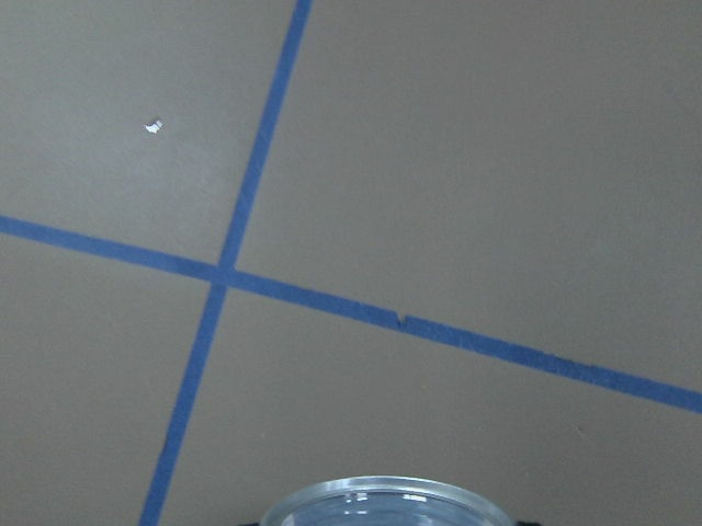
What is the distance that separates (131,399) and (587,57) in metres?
0.33

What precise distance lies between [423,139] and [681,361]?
0.594 feet

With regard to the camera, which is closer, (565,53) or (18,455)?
(18,455)

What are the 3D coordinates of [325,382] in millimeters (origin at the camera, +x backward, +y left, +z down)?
(-273, 14, 63)

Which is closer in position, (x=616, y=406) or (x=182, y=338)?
(x=616, y=406)

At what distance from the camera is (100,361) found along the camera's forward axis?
0.28 m

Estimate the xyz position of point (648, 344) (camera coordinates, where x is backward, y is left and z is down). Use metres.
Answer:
(-0.264, -0.155, 0.041)

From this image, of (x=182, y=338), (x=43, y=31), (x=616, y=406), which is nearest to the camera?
(x=616, y=406)

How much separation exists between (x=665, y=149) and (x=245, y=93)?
24.7 cm

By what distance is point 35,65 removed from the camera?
1.080ft

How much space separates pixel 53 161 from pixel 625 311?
34.3 cm

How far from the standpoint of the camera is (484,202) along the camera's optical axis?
0.29 metres

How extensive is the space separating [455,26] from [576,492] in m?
0.27

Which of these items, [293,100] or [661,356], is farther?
[293,100]

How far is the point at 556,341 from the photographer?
268 mm

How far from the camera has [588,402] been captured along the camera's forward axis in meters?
0.26

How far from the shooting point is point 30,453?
10.86 inches

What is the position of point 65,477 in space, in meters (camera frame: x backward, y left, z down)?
(-0.272, 0.153, 0.114)

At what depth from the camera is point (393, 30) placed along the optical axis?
315 mm

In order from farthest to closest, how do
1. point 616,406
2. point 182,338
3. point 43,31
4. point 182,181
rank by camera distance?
point 43,31 > point 182,181 > point 182,338 > point 616,406

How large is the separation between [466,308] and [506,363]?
0.04m

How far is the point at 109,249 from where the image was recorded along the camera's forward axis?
0.30m

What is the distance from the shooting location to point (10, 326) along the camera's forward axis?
0.29 m
